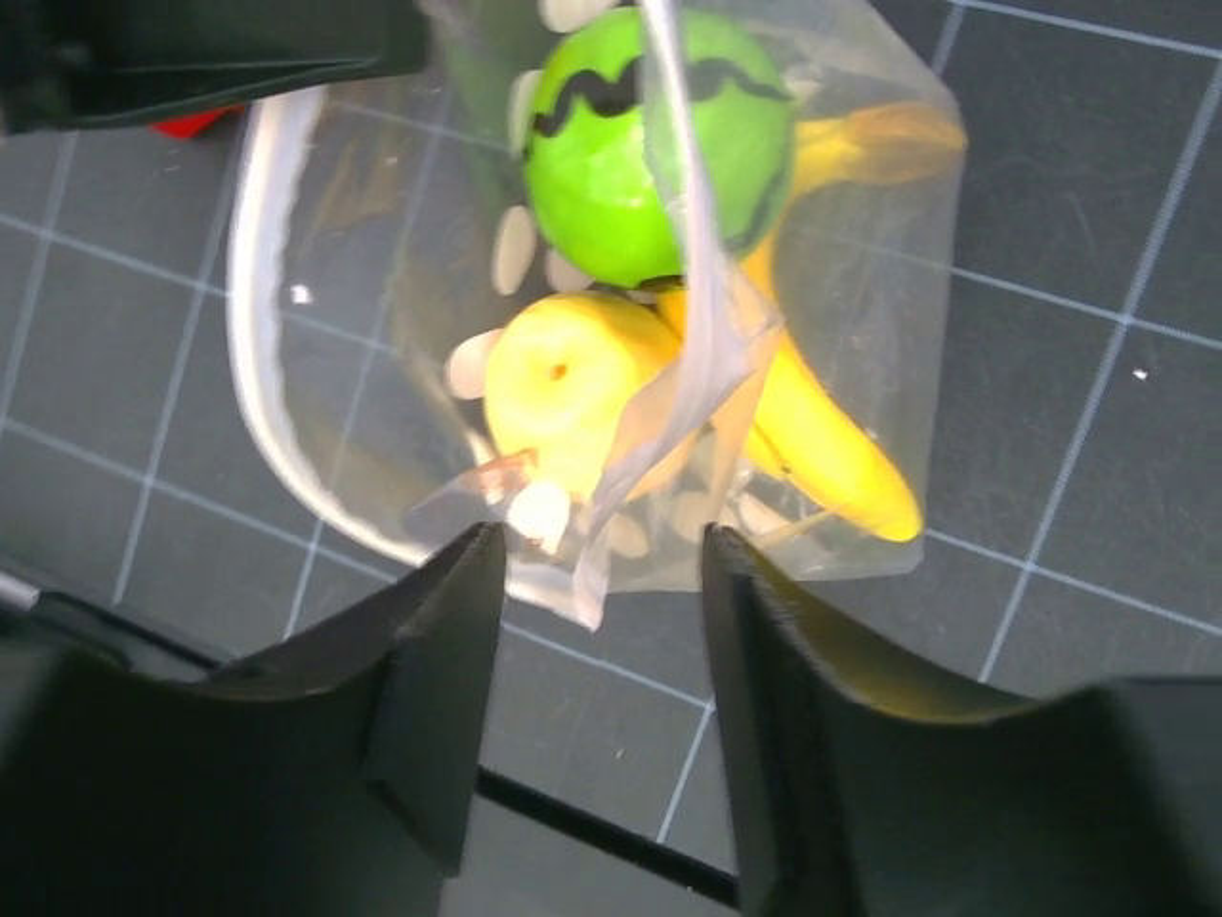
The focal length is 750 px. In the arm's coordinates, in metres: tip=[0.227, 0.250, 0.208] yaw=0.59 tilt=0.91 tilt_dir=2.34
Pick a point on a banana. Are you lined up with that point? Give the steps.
Banana: at (804, 440)
Where the gripper would land if lowered straight down: (702, 503)
Error right in the picture ≈ 0.043 m
Error up in the picture ≈ 0.027 m
Picture right, in the arm's axes = (cos(yaw), sin(yaw)) = (cos(0.59), sin(0.59)) = (0.831, 0.556)
Picture up, in the arm's axes = (-sin(yaw), cos(yaw)) = (-0.556, 0.831)
Move = error right · picture right + error up · picture up = 0.043 · (0.831, 0.556) + 0.027 · (-0.556, 0.831) = (0.021, 0.046) m
New position = tip + move = (0.227, 0.250) + (0.021, 0.046) = (0.248, 0.296) m
Length of the move = √(0.021² + 0.046²) = 0.051 m
Lined up (within 0.02 m)? 0.051 ≥ 0.02, so no
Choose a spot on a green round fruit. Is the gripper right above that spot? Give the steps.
Green round fruit: at (592, 190)
Where the gripper would land if lowered straight down: (702, 503)
Error right in the picture ≈ -0.016 m
Error up in the picture ≈ 0.093 m
Picture right, in the arm's axes = (cos(yaw), sin(yaw)) = (cos(0.59), sin(0.59)) = (0.831, 0.556)
Picture up, in the arm's axes = (-sin(yaw), cos(yaw)) = (-0.556, 0.831)
Move = error right · picture right + error up · picture up = -0.016 · (0.831, 0.556) + 0.093 · (-0.556, 0.831) = (-0.065, 0.068) m
New position = tip + move = (0.227, 0.250) + (-0.065, 0.068) = (0.162, 0.318) m
Length of the move = √((-0.065)² + 0.068²) = 0.094 m
Lined up (within 0.02 m)? 0.094 ≥ 0.02, so no
